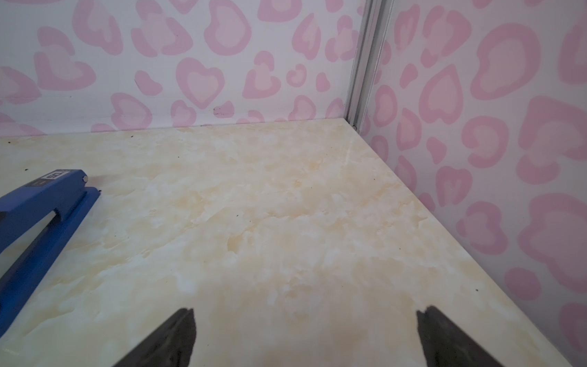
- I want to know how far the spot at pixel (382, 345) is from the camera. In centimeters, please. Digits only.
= 17.4
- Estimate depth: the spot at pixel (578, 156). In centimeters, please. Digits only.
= 19.8
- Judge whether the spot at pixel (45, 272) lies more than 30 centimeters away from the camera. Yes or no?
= no
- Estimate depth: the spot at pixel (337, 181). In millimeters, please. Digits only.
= 320
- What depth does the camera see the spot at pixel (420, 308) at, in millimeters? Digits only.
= 197
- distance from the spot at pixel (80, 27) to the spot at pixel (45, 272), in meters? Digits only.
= 0.302
